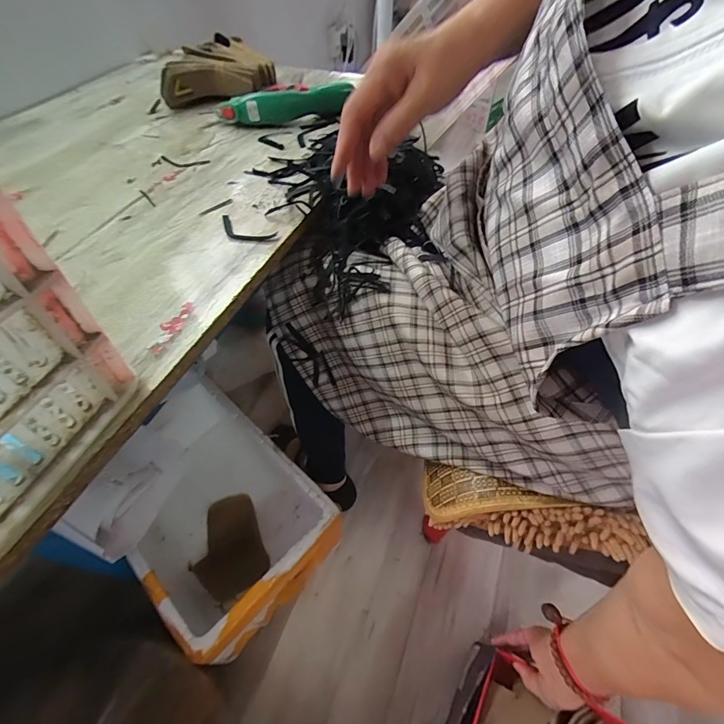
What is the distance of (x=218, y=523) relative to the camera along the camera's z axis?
724 millimetres

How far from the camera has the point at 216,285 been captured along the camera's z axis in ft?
1.25

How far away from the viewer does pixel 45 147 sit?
594 mm

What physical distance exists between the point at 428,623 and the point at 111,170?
0.86 metres

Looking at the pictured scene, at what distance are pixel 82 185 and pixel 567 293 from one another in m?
0.61

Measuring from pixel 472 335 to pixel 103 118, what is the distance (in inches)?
29.75

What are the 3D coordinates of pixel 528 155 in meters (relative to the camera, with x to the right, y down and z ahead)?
(0.097, -0.121, 0.224)

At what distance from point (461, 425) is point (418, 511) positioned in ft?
1.44

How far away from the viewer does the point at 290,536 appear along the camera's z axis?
27.96 inches

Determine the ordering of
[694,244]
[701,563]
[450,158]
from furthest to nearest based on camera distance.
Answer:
[450,158] → [701,563] → [694,244]

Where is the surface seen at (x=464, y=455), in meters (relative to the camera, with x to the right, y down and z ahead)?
(0.115, 0.104, 0.425)

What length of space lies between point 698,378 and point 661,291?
1.47 inches

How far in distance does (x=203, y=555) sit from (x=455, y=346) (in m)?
0.62

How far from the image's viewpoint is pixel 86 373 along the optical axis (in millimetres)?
259

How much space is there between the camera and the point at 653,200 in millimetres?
155

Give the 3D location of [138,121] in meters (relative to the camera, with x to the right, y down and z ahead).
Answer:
(-0.376, -0.406, 0.642)

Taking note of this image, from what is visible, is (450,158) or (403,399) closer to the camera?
(403,399)

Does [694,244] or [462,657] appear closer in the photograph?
[694,244]

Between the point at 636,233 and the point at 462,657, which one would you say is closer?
the point at 636,233

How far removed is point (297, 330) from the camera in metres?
0.50

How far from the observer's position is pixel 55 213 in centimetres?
46.8

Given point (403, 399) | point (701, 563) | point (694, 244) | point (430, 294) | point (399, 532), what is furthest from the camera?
point (399, 532)

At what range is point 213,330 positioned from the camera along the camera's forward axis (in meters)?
0.35
